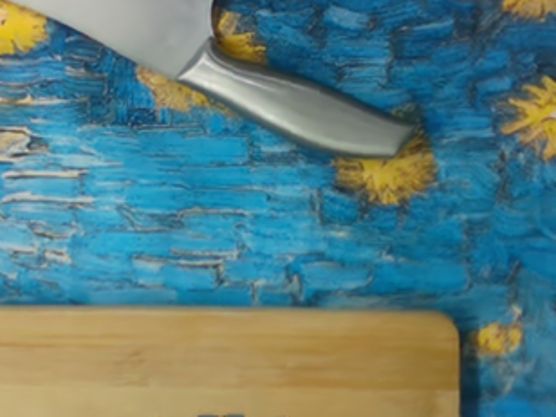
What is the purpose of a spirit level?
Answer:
A spirit level is used to check whether a surface is horizontal or vertical.
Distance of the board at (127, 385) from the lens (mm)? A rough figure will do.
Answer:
About 403 mm.
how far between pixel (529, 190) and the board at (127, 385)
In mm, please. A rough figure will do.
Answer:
Around 228 mm.
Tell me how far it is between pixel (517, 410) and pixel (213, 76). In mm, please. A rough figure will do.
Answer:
My estimate is 231 mm.
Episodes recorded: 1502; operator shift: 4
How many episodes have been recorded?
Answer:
A total of 1502 episodes have been recorded.
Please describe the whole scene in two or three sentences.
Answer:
A knife with a metallic handle lies near the top of the view, with its blade extending beyond the edge of the picture. Below it is part of a light wooden board with a rounded corner. Both rest on a blue surface that resembles a painting, with visible brushstrokes and yellow patches.
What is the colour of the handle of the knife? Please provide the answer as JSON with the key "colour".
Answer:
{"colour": "silver"}
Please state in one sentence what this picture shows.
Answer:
The picture shows a metal-handled knife and part of a wooden board on a blue surface with yellow, painterly patches.
